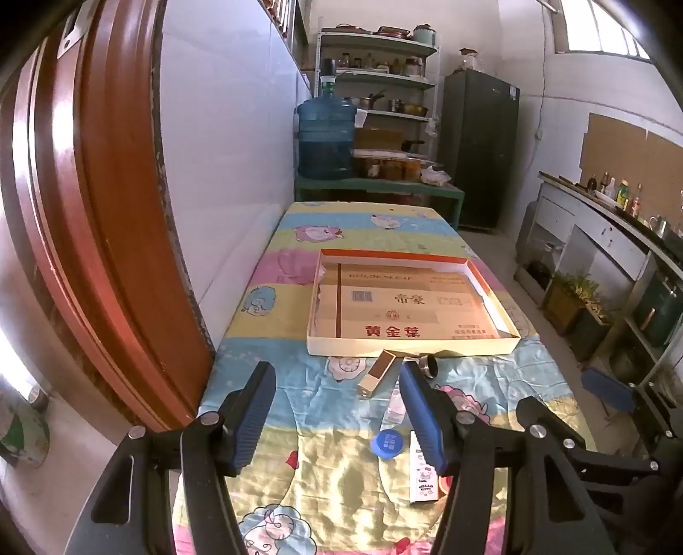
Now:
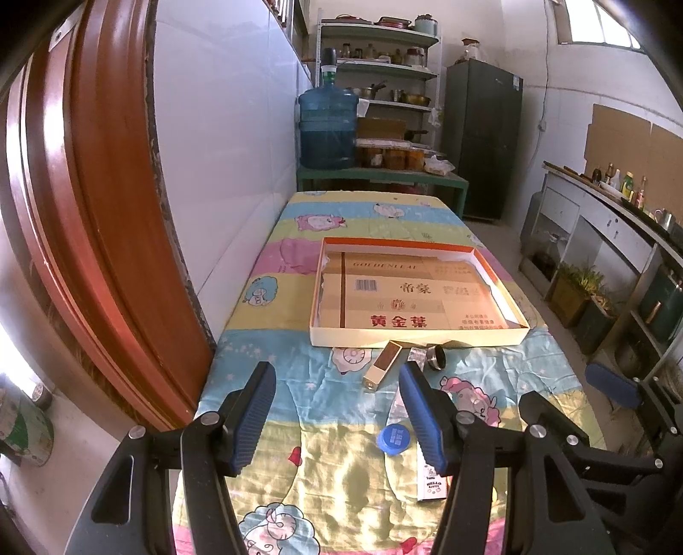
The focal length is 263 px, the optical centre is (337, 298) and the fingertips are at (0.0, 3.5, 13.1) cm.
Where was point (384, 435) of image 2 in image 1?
[378, 440]
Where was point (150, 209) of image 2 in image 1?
[156, 220]
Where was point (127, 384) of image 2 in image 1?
[129, 389]
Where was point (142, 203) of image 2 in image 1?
[148, 214]
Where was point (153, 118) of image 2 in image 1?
[159, 132]
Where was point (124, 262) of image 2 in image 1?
[131, 271]
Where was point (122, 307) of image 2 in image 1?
[127, 314]
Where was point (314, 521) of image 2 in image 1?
[311, 522]
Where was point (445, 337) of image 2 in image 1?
[437, 346]
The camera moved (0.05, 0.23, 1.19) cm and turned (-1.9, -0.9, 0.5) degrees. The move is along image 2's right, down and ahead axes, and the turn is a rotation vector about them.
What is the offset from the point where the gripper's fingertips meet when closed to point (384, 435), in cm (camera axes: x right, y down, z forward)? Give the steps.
Match in image 1: (378, 440)
Lens distortion: too large to triangulate
Estimated depth ≈ 21.3 cm
Right of the camera ≈ 4.2 cm
Down from the camera ≈ 12.5 cm
Offset = (right, down, depth) − fingertips = (4.2, 12.5, 21.3) − (0.0, 3.5, 13.1) = (4.2, 9.0, 8.2) cm
Would closing now pinch that exact spot? no
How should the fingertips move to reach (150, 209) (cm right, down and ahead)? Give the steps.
Match in image 1: (156, 220)
Lens distortion: too large to triangulate
Estimated depth ≈ 16.9 cm
Right of the camera ≈ -15.6 cm
Down from the camera ≈ -7.4 cm
Offset = (right, down, depth) − fingertips = (-15.6, -7.4, 16.9) − (0.0, 3.5, 13.1) = (-15.6, -10.9, 3.8) cm
Would closing now pinch that exact spot? no
